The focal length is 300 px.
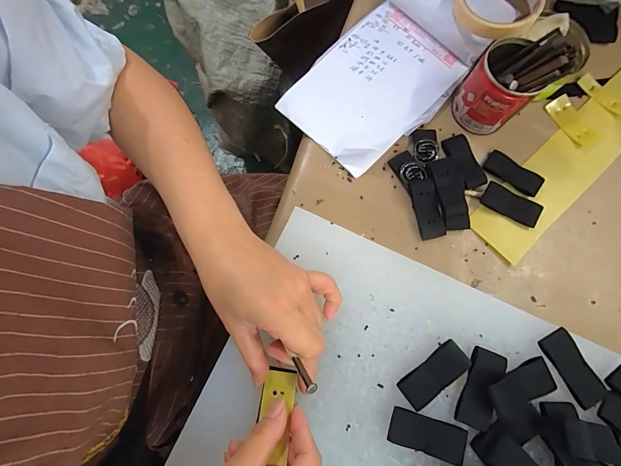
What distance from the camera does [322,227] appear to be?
28.2cm

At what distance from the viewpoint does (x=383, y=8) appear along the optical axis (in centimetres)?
37.0

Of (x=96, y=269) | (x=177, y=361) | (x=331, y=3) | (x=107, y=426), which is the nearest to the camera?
(x=96, y=269)

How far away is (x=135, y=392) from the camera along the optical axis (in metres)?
0.273

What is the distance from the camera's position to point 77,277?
0.663ft

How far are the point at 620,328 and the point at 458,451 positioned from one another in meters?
0.213

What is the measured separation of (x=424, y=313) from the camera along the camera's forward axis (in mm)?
267

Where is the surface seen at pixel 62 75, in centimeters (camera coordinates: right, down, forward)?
(-17.2, -10.9, 21.1)

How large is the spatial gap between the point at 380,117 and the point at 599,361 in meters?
0.302

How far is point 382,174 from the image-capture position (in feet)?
1.101

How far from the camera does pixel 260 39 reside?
0.571m

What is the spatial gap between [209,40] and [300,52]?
305mm

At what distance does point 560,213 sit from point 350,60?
0.290m

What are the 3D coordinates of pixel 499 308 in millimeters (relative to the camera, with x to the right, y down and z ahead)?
(168, 67, 270)

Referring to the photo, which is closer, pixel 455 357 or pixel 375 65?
pixel 455 357

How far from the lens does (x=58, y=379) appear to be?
18.7cm

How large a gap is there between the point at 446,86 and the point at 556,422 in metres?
0.340

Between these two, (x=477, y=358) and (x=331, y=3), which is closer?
(x=477, y=358)

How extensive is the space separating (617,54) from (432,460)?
0.522 metres

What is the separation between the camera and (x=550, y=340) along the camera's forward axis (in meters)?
0.262

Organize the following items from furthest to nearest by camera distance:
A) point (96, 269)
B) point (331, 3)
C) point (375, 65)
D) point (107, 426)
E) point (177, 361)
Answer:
point (331, 3)
point (375, 65)
point (177, 361)
point (107, 426)
point (96, 269)

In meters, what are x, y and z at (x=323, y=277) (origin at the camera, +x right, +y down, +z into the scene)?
(0.011, 0.036, 0.251)

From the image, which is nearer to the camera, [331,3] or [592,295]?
[592,295]
